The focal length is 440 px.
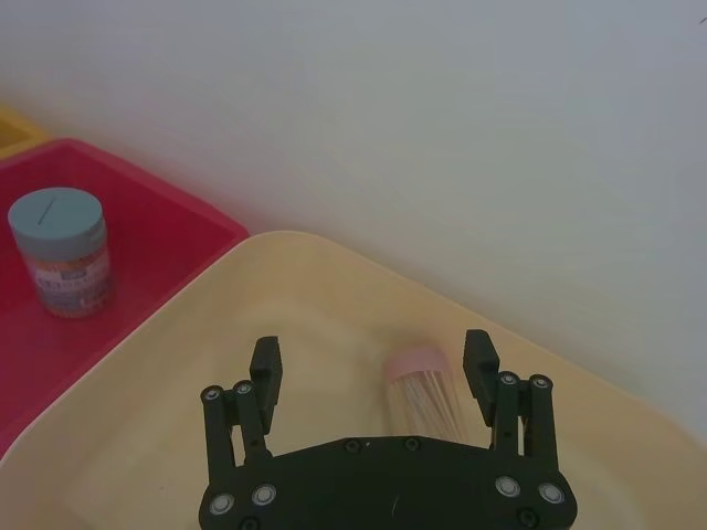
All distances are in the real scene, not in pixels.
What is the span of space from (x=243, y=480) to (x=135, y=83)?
1.063ft

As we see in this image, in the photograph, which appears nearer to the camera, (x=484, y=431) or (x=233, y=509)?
(x=233, y=509)

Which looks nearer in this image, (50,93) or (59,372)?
(59,372)

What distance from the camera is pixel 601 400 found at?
11.33 inches

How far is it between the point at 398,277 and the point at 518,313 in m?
0.091

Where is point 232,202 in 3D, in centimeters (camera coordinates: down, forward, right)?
(-5.1, 35.7, -10.1)

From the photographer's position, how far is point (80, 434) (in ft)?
0.684

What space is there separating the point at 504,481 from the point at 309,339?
250 mm

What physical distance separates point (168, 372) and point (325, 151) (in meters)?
0.176

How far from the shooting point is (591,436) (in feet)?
0.995

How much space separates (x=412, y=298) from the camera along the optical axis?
0.310 m

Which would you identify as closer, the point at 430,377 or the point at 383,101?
the point at 383,101

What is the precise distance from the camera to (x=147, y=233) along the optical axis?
0.343 meters

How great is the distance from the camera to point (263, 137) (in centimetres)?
31.0

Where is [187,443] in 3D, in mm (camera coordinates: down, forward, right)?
(110, 265, -104)

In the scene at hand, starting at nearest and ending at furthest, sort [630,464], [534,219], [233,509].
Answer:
[233,509]
[534,219]
[630,464]

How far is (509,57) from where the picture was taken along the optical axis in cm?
22.3

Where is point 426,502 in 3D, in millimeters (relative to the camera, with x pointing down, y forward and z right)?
(54, 97, 16)

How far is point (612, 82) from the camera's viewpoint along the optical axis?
0.695ft

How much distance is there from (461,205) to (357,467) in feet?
0.680

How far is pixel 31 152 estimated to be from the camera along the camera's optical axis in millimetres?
309

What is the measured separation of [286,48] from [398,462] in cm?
24.8

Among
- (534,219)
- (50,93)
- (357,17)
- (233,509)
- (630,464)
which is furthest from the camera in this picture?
(50,93)
